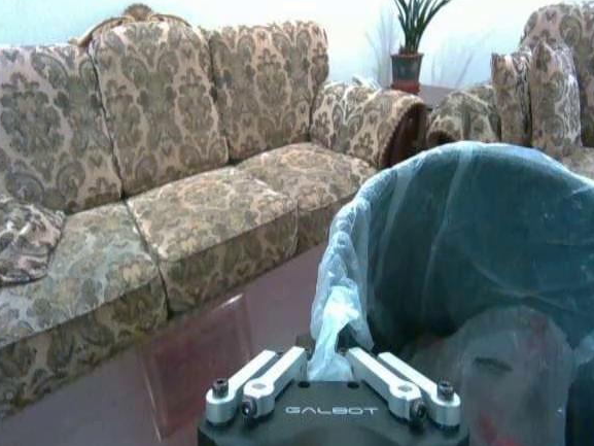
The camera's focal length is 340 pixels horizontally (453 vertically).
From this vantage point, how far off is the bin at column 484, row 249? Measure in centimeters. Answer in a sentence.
The camera sees the bin at column 484, row 249 at a depth of 27.6 cm.

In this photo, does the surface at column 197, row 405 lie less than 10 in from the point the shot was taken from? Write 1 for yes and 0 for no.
0

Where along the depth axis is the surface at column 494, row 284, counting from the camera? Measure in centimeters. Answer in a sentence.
The surface at column 494, row 284 appears at a camera distance of 27.8 cm.

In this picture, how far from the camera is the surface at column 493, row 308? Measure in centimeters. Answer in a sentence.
The depth of the surface at column 493, row 308 is 28.1 cm.

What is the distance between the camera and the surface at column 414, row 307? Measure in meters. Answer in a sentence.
Seen from the camera, the surface at column 414, row 307 lies at a depth of 0.301 m.

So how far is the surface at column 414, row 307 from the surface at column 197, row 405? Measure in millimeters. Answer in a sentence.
The surface at column 414, row 307 and the surface at column 197, row 405 are 503 mm apart.

